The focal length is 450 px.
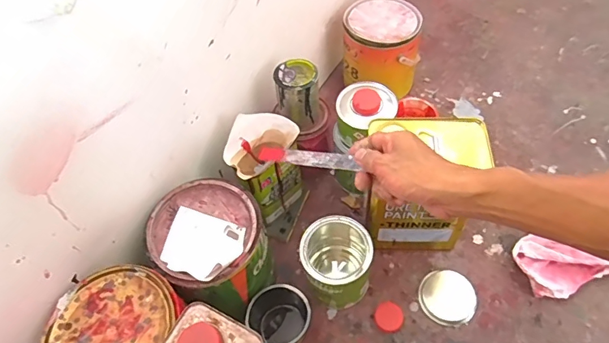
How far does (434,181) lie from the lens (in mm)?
429

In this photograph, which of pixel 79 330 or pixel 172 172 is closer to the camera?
pixel 79 330

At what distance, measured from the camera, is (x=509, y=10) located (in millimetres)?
1128

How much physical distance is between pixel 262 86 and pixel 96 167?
0.323 meters

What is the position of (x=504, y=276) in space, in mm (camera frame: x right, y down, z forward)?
(346, 181, 765)

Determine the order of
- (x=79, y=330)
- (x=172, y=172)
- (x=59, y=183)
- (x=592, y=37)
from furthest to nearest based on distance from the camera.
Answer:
(x=592, y=37) → (x=172, y=172) → (x=79, y=330) → (x=59, y=183)

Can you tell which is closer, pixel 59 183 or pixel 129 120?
pixel 59 183

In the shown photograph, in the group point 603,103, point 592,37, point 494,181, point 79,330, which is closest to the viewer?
point 494,181

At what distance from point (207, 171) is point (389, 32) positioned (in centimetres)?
44.1

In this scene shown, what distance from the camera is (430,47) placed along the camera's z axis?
1.078 metres

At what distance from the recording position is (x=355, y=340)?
0.728 metres

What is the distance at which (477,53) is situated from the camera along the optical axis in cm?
104.8

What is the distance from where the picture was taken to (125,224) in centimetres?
64.2

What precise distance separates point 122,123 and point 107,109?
0.039 metres

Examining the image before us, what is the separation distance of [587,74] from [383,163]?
31.07 inches

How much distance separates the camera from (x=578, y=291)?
736 mm

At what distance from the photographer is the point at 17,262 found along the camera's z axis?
1.688 ft

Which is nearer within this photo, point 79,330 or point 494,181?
point 494,181

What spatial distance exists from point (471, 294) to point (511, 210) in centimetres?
39.6

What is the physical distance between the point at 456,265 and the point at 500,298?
0.087 m

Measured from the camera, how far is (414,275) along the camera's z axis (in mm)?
777

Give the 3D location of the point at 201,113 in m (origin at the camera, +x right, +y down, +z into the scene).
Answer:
(-0.156, -0.088, 0.681)

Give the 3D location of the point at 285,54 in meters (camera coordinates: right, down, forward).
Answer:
(-0.038, -0.234, 0.889)
